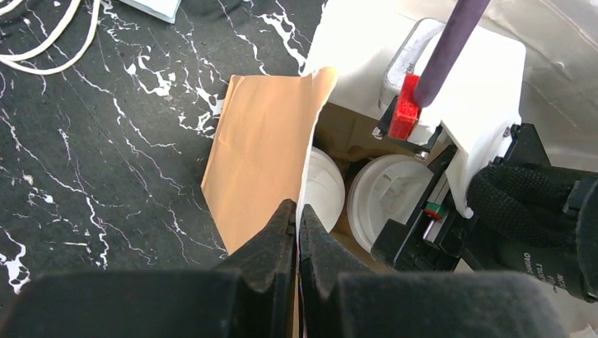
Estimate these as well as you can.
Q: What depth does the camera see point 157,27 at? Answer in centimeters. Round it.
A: Roughly 32 cm.
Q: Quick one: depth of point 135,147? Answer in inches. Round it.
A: 13 in, roughly.
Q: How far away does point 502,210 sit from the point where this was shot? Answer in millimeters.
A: The camera is 153 mm from point 502,210.
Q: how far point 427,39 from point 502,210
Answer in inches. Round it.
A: Estimated: 3 in.
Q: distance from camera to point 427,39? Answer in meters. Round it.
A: Close to 0.15 m.
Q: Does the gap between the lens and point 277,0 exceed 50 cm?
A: no
